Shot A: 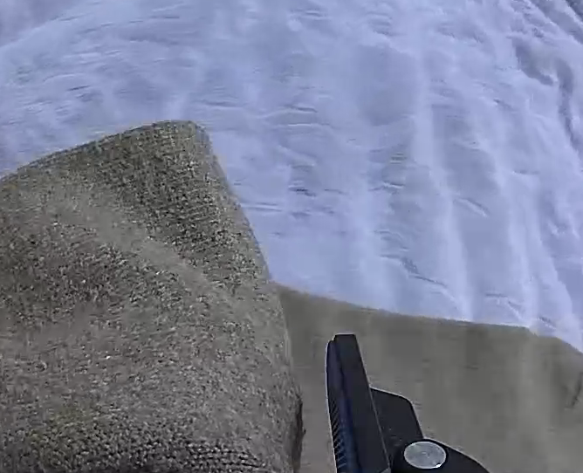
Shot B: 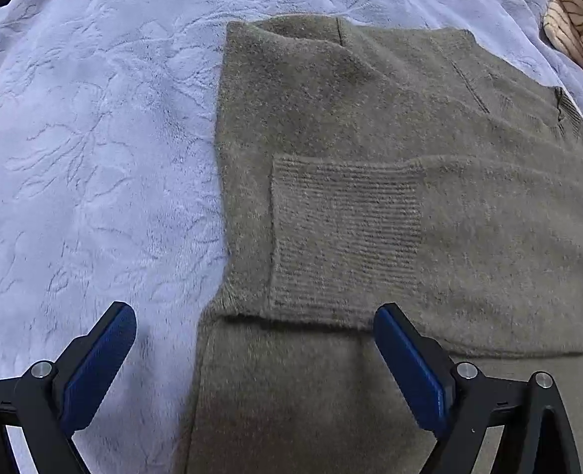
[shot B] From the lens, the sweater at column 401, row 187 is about 15 cm away.
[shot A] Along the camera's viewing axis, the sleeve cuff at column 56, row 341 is 9 cm out.
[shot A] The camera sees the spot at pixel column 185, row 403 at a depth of 8 cm.
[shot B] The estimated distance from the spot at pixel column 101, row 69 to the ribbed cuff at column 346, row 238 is 19 cm.
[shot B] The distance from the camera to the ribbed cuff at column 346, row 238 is 14 cm.
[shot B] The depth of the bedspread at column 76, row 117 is 14 cm.
